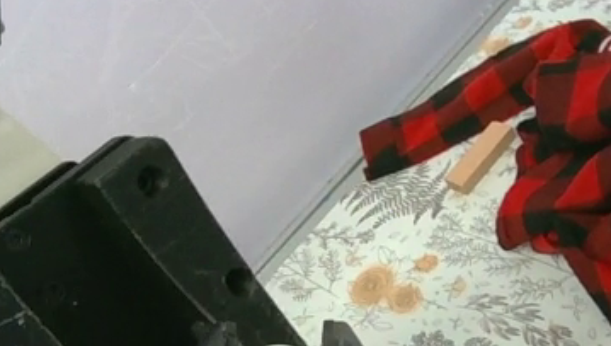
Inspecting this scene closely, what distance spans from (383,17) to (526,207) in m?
0.358

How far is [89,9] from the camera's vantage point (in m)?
0.686

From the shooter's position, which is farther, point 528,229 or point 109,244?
point 528,229

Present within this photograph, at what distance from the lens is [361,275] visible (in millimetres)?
694

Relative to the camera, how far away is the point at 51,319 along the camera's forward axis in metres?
0.168

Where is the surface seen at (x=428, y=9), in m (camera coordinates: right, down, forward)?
(0.143, -0.189, 0.889)

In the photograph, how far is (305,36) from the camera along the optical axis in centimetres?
81.4

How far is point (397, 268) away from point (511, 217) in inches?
5.02

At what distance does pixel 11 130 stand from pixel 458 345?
474mm

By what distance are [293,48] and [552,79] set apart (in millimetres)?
315

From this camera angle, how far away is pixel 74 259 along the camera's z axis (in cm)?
17.2

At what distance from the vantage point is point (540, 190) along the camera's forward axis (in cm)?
57.8

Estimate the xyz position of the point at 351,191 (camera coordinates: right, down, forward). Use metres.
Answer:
(0.048, 0.021, 0.782)

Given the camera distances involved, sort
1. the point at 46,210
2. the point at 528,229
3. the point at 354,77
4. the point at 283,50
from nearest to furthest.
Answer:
the point at 46,210 → the point at 528,229 → the point at 283,50 → the point at 354,77

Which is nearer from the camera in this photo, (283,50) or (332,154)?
(283,50)

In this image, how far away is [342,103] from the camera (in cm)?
86.7

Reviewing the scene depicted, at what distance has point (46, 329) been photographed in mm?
166

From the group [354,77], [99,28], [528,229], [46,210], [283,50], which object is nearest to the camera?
[46,210]

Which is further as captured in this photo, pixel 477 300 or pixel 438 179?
pixel 438 179

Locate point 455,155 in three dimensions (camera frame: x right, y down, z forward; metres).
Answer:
(0.146, -0.015, 0.732)

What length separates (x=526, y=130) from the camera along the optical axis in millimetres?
648

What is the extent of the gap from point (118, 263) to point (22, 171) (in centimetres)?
3.2

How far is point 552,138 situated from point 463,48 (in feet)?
0.990
